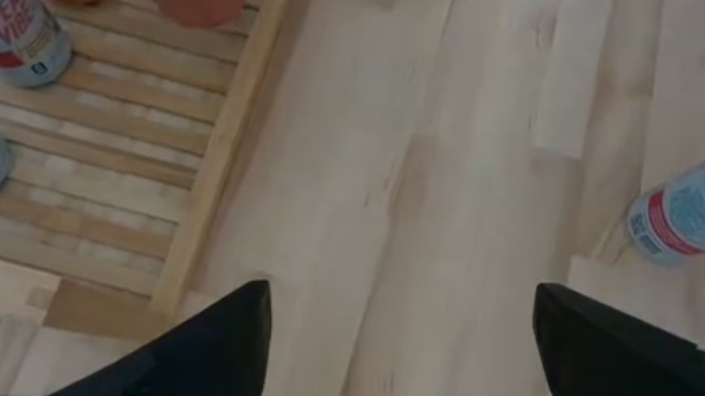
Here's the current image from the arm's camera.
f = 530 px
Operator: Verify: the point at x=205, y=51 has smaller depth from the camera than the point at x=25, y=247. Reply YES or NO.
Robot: NO
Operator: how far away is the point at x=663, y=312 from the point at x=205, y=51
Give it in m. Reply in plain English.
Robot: I'd say 0.404 m.
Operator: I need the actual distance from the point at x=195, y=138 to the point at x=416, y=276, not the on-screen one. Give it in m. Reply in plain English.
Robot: Straight line: 0.192 m.
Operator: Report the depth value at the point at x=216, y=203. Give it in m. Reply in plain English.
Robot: Estimated at 0.379 m.
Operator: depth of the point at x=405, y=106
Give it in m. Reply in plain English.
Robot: Depth: 0.421 m.
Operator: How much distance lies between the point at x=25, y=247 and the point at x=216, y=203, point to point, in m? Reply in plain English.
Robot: About 0.132 m, straight-line.
